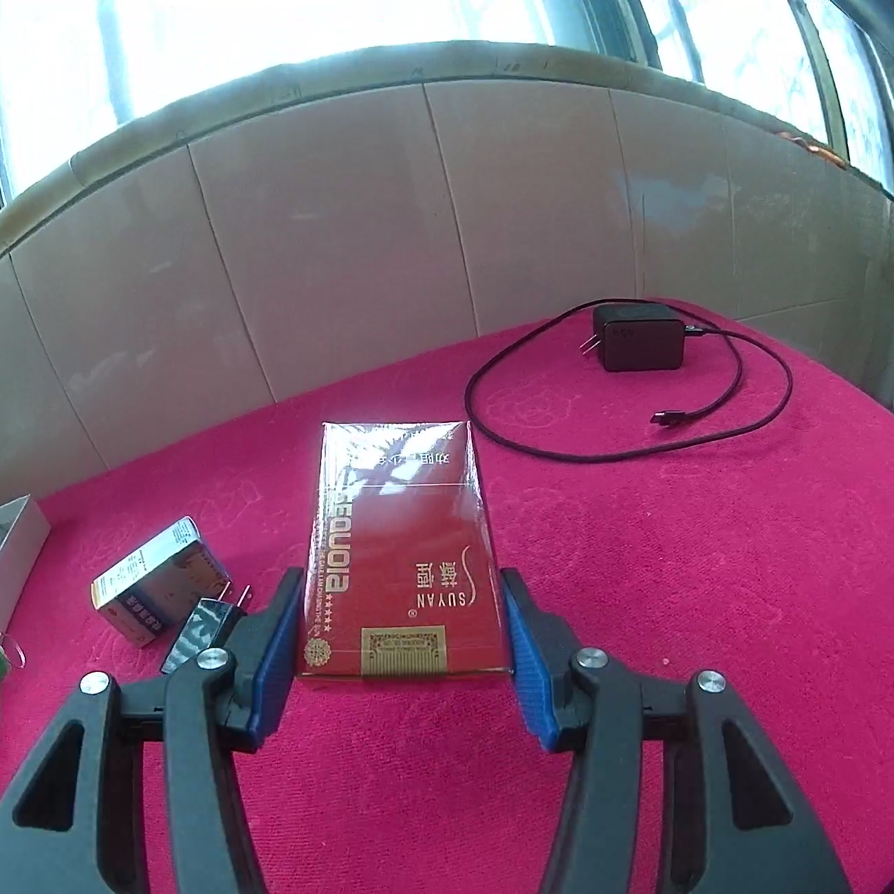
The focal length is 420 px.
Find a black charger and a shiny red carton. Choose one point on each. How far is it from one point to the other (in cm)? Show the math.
Black charger: at (638, 338), depth ≈ 26.1 cm
Shiny red carton: at (404, 551), depth ≈ 11.1 cm
Offset in the image plane ≈ 20.4 cm
Depth offset = 26.1 − 11.1 = 15.0 cm
Total distance = √(offset in the image plane² + depth offset²) = √(20.4² + 15.0²) = 25.3 cm
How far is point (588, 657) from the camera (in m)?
0.075
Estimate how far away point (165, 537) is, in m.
0.189
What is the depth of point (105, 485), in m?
0.336
